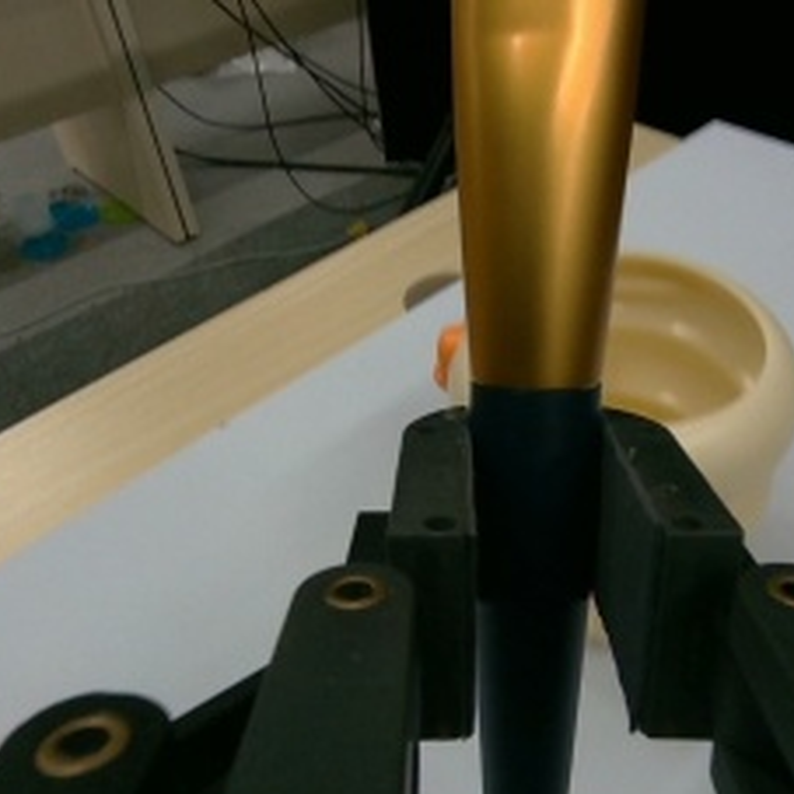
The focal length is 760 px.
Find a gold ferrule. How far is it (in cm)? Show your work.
Pixel: (543, 50)
Edges: (459, 194), (620, 194)
Size in pixels = 620 - 459 = 161 px
Physical size: about 1.8 cm
Distance from the camera = focal length * physical size / size in pixels = 760 * 1.8 / 161 = 8.5 cm
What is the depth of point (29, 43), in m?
1.361
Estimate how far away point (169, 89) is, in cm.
238.7
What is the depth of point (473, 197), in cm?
8.4
